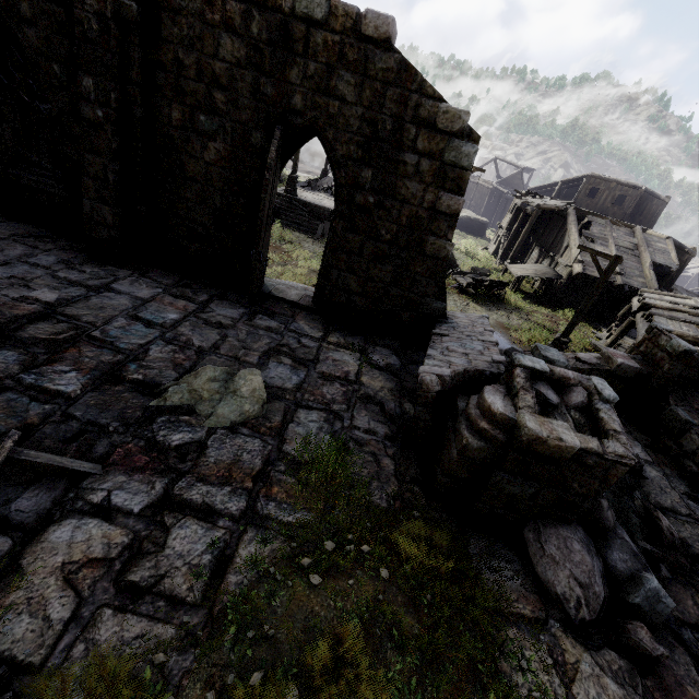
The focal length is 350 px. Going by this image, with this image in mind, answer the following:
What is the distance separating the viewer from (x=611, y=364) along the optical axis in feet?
28.7

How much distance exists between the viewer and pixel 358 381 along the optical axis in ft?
23.3

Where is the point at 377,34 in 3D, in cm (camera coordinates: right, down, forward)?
(50, -568, 630)

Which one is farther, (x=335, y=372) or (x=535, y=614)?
(x=335, y=372)

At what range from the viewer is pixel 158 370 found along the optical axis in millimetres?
5777

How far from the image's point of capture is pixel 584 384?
4879mm

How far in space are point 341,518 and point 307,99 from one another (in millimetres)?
7604

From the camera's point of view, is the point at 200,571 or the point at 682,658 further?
the point at 682,658

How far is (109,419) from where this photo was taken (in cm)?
476

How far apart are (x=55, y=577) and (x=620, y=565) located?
21.4 feet

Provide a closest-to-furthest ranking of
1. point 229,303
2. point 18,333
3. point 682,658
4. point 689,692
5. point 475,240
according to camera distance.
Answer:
point 689,692
point 682,658
point 18,333
point 229,303
point 475,240

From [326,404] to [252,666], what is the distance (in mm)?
3669

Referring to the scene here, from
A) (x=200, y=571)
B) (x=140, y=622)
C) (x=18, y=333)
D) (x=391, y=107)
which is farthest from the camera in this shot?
(x=391, y=107)

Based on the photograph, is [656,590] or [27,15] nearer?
[656,590]

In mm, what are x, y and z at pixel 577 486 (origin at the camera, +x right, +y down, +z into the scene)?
(2848, 1714, 4371)

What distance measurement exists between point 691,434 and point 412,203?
776 centimetres

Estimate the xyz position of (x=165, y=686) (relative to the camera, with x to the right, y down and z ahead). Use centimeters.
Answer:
(-146, 267, 277)

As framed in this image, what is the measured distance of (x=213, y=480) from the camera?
4.44 metres

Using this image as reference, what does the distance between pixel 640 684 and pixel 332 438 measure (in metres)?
4.41

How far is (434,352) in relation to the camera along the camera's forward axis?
631cm

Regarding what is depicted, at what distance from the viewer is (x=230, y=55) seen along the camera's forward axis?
6.83 m

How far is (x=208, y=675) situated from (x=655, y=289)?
27.7m

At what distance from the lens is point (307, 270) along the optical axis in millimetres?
16891
